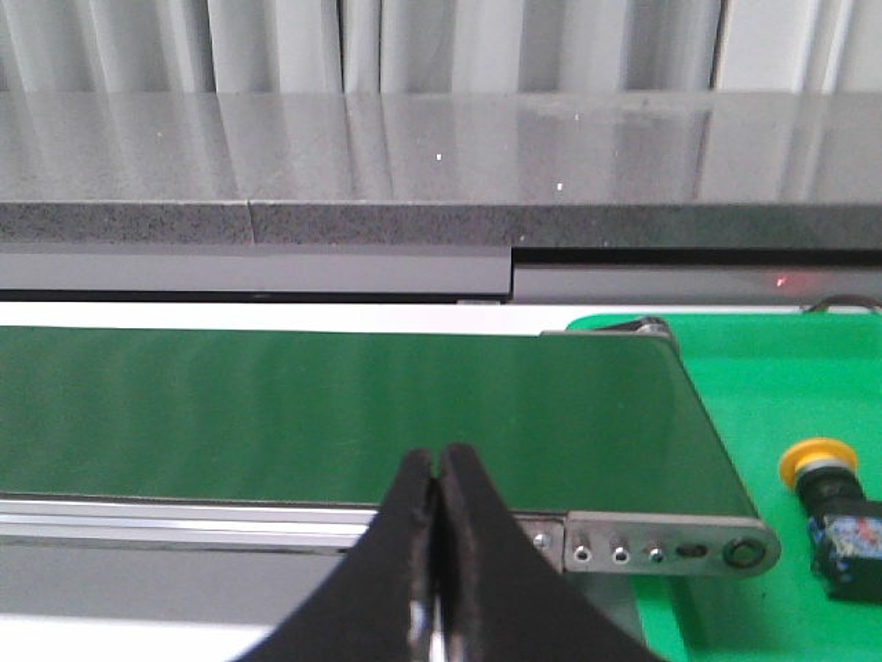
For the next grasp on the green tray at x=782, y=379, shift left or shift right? right
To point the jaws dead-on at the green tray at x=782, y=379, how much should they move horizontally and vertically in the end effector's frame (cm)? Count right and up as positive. 23.9, -14.2
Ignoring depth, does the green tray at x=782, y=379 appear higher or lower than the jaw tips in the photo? higher
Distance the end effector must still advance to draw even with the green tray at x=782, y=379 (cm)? 34.2
